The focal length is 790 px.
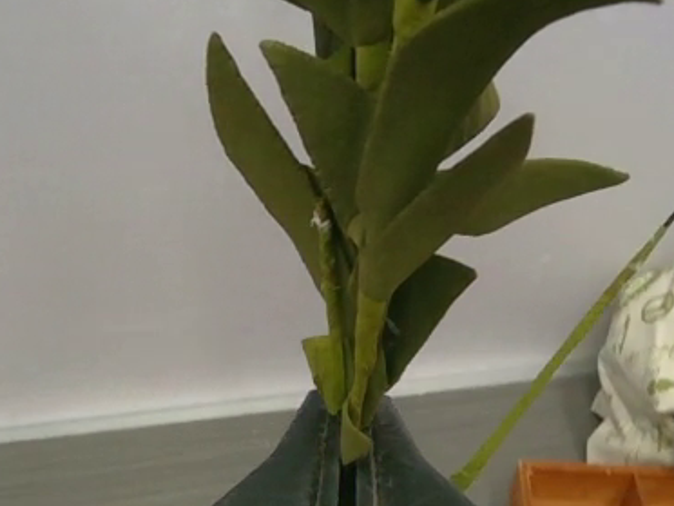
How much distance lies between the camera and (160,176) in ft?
1.823

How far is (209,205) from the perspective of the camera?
57.5 cm

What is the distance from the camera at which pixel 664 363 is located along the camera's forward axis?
1.839 ft

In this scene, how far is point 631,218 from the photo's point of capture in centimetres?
64.2

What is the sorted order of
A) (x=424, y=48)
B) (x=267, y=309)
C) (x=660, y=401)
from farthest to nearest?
(x=267, y=309), (x=660, y=401), (x=424, y=48)

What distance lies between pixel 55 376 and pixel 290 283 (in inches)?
8.30

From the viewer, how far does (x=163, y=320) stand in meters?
0.630

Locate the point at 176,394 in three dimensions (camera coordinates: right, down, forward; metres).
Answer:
(-0.139, 0.124, 0.679)

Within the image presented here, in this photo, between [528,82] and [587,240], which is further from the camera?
[587,240]

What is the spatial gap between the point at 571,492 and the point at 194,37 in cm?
42.5

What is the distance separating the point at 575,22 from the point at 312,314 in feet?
0.977

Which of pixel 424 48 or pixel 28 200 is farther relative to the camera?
pixel 28 200

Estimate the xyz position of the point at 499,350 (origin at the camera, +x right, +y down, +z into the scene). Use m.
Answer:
(0.149, 0.090, 0.711)

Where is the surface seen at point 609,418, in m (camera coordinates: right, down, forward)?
(0.225, 0.136, 0.628)

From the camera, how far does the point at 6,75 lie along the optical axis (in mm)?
498

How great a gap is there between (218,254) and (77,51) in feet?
0.583

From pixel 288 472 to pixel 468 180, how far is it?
46 mm

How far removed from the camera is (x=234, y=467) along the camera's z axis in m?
0.646

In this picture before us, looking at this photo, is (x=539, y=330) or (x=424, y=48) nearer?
(x=424, y=48)

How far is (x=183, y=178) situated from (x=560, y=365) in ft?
1.235

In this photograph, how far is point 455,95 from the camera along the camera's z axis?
9.9 cm

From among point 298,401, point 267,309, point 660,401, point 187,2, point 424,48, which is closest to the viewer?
point 424,48

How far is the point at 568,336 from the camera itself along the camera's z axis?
703 mm
